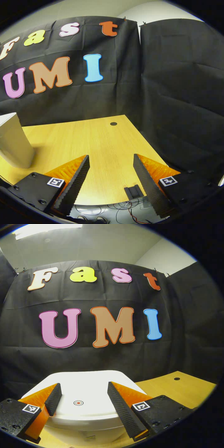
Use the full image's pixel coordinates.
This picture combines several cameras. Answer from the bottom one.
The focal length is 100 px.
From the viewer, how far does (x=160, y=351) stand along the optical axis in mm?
764

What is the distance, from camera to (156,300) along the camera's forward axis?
0.775 m

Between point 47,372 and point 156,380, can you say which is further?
point 156,380

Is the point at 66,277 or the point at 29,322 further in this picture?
the point at 66,277

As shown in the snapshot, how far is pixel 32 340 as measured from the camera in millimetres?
518

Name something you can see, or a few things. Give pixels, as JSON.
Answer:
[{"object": "lid", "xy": [86, 389]}, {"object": "garbage bin", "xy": [82, 417]}, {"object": "table", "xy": [182, 392]}]

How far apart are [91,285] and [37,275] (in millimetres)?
530

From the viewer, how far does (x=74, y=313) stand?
599mm

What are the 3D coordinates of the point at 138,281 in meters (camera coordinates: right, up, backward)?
(0.282, 0.549, -0.756)

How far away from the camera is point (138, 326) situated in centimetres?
72.4

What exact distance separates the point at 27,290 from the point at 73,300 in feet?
1.486

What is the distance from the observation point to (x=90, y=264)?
0.675 m

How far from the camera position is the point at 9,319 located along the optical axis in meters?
0.439

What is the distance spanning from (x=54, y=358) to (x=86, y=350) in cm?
22.9

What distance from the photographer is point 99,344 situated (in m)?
0.638

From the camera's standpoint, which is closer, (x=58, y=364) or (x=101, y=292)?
(x=58, y=364)

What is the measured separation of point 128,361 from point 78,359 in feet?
1.174

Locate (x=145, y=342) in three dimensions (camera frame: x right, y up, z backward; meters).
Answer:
(0.263, -0.053, -0.734)
